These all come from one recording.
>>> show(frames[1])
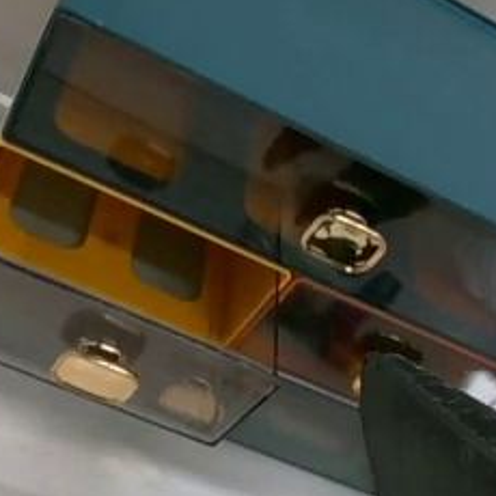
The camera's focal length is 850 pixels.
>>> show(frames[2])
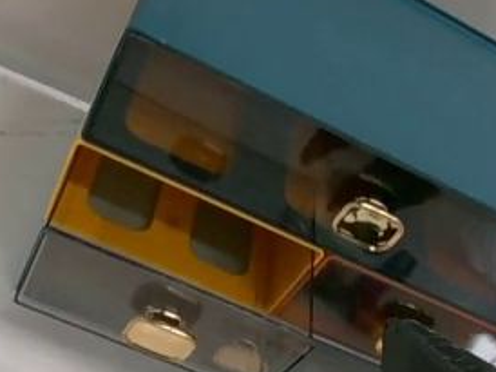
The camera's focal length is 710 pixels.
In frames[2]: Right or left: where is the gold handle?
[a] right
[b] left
b
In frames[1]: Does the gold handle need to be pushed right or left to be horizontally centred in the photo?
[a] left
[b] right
b
